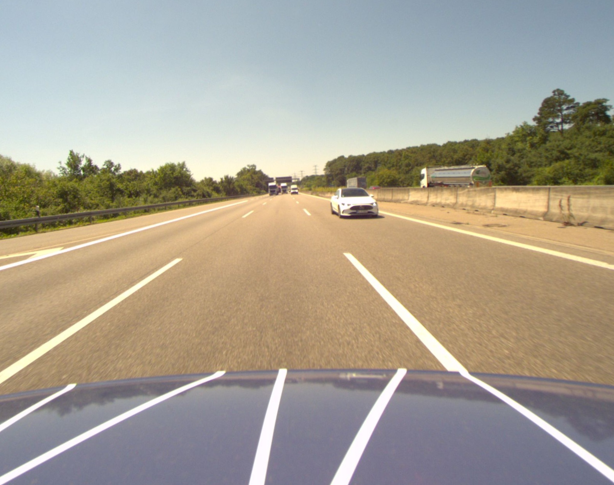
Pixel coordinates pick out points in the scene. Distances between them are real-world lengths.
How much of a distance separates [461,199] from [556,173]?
106ft

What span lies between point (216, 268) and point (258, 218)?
12505 millimetres

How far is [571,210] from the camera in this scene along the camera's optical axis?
1112 centimetres

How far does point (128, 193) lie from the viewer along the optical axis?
120 ft

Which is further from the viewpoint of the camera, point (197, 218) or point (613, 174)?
point (613, 174)

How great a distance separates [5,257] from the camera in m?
9.85

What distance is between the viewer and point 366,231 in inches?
520

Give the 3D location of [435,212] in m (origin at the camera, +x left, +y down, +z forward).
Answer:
(-6.79, -1.70, 19.35)

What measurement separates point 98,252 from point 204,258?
3.86 m

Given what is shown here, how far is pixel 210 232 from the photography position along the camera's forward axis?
13921 mm

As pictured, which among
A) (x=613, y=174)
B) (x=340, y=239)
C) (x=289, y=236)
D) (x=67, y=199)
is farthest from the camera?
(x=613, y=174)

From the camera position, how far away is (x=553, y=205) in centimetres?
1241

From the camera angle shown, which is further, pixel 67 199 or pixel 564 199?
pixel 67 199

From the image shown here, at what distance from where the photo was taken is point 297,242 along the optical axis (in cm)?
1097

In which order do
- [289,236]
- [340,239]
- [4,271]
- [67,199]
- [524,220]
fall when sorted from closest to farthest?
[4,271], [340,239], [289,236], [524,220], [67,199]

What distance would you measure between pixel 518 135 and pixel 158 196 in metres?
73.8

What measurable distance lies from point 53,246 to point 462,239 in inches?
523

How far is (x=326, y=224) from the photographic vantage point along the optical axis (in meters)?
15.9

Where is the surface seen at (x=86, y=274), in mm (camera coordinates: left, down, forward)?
(4723, 656, 7338)

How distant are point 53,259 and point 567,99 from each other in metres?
93.3

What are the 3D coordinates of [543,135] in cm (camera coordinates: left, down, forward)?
(-4994, -2309, 7611)

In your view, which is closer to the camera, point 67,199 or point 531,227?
point 531,227

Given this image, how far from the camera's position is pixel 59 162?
1204 inches
